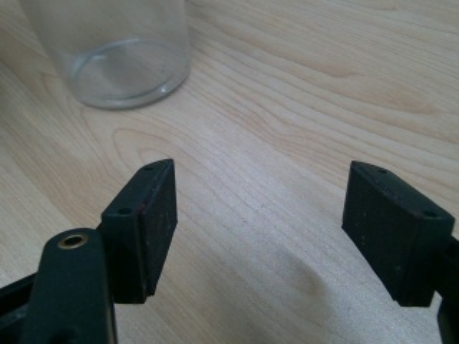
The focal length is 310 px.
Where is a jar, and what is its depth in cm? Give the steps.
Location: (119, 53)
Opposite edges: (49, 54), (190, 54)
Size in the image = 190 − 49 = 141 px
Actual size ≈ 7.2 cm
Depth = focal length × actual size ÷ size in the image = 310 × 7.2 ÷ 141 = 15.8 cm
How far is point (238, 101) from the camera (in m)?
0.18
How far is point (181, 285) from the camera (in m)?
0.12
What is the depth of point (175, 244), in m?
0.13
